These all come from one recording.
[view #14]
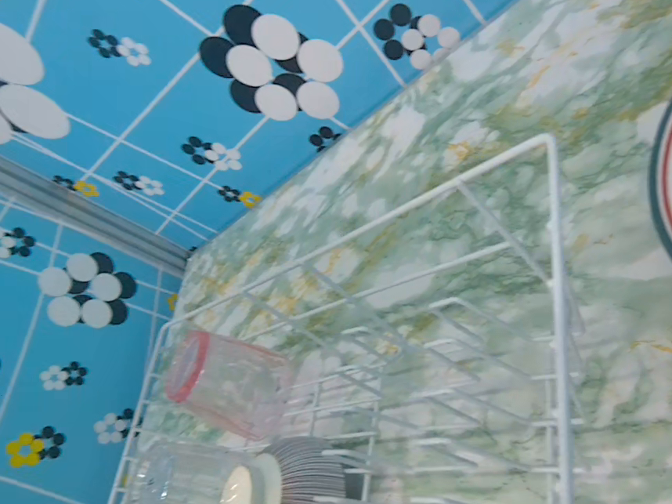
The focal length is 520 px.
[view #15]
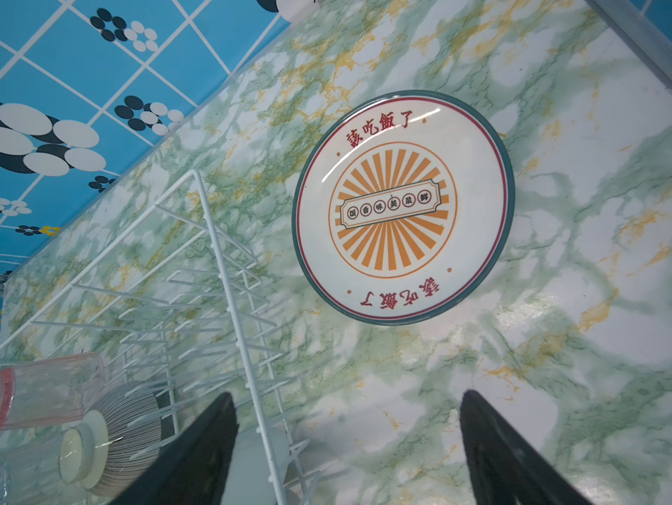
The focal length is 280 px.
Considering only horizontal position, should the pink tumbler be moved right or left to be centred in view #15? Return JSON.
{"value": "right"}
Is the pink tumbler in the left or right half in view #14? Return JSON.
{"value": "left"}
